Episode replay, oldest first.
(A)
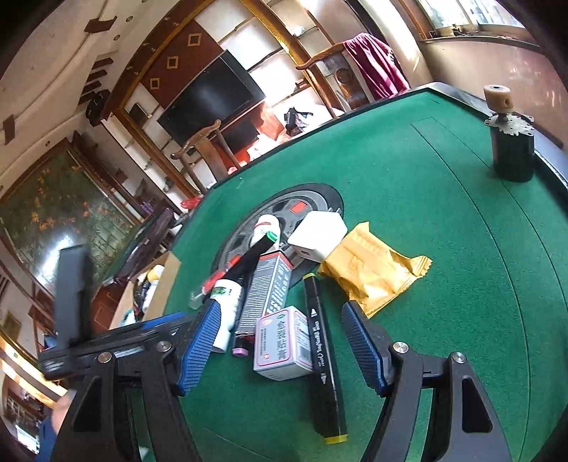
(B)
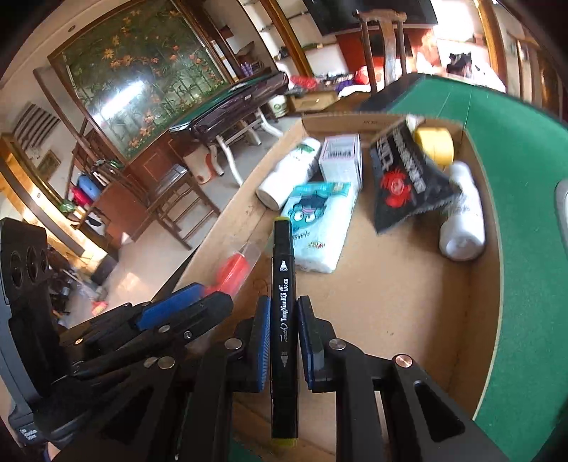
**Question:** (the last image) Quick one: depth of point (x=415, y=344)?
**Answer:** The camera is 10.1cm from point (x=415, y=344).

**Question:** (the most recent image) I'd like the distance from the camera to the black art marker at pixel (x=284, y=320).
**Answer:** The black art marker at pixel (x=284, y=320) sits about 10.8cm away.

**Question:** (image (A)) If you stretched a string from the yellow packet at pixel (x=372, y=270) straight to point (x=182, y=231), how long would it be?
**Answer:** That's roughly 65.5cm.

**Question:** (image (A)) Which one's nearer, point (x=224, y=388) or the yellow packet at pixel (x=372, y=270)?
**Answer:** It looks like the yellow packet at pixel (x=372, y=270) is nearer.

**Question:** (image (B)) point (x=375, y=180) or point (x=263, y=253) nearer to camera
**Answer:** Point (x=375, y=180) is closer.

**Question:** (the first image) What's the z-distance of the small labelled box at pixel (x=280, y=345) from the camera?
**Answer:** 13.8cm or so.

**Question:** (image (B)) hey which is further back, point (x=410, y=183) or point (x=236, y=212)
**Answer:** It would be point (x=236, y=212).

